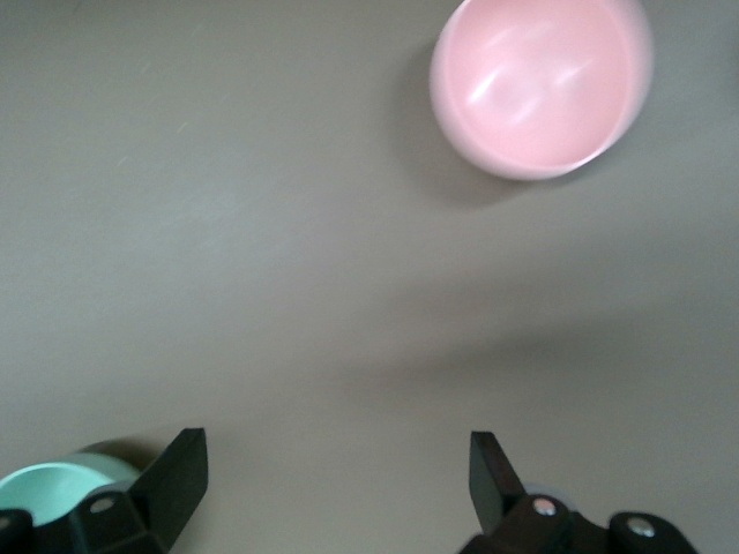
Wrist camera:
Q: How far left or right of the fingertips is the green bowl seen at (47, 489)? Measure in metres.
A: 0.256 left
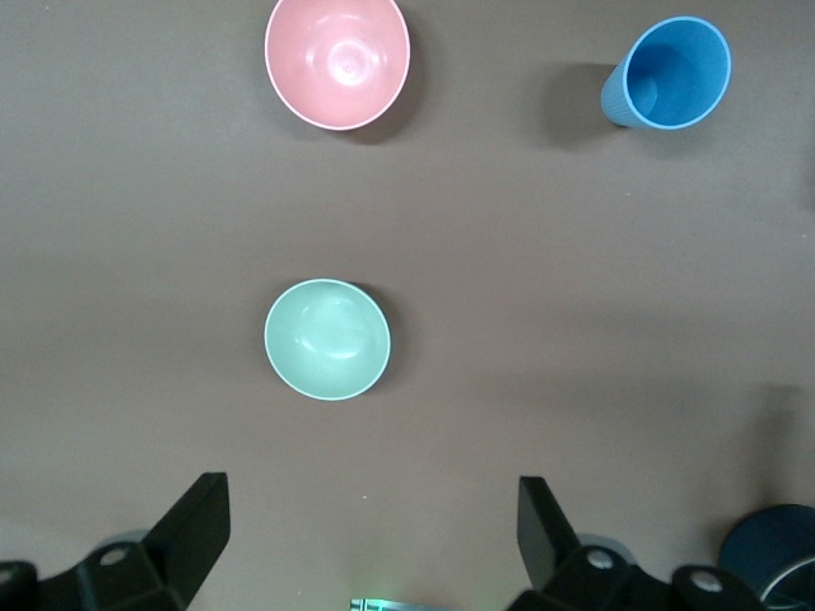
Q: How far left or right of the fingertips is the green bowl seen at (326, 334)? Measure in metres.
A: 0.083 left
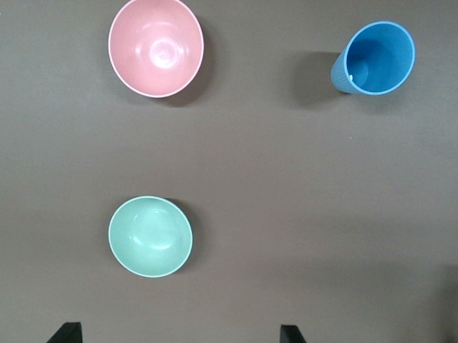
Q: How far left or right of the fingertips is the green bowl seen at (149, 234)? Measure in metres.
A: 0.085 left
